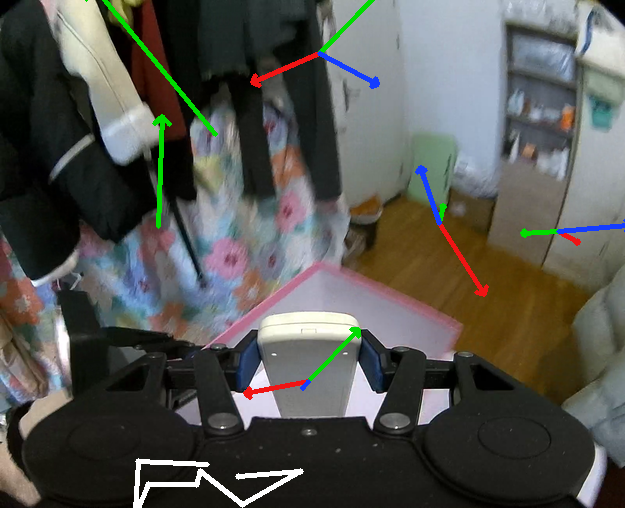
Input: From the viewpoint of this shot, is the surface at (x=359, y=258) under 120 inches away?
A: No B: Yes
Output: B
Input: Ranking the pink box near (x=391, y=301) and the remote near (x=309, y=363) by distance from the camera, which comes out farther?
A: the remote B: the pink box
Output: B
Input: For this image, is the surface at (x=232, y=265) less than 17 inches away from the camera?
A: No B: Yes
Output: A
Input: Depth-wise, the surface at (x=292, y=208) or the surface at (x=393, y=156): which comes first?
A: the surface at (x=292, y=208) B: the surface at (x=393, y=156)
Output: A
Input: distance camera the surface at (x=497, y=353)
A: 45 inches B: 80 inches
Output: A
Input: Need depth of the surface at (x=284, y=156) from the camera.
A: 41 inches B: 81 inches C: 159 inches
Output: A
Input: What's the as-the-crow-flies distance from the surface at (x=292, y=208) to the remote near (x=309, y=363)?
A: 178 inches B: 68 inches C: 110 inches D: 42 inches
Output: D
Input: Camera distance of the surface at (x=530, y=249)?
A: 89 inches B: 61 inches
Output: B
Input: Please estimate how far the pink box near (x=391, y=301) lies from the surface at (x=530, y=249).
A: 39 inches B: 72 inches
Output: B
